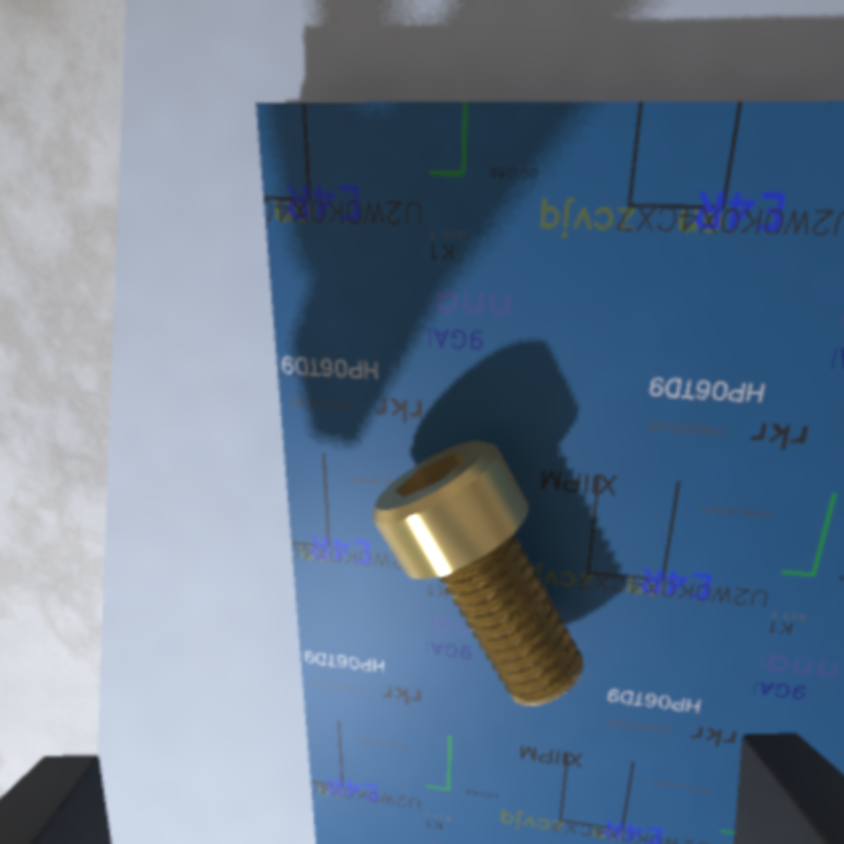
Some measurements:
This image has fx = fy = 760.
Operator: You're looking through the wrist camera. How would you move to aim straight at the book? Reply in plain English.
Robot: The sideways and vertical offset from the gripper's axis to the book is 43 mm right and 49 mm up.
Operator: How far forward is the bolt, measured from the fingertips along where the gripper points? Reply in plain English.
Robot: Along the gripper's pointing direction, the bolt lies ahead of the fingertips by 23 mm.
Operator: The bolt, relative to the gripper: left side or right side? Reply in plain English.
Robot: The bolt is positioned to the gripper's right.
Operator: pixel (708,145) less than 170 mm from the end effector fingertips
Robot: Yes.
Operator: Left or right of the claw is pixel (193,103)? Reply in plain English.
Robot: From the hand's current position, pixel (193,103) is to the left.
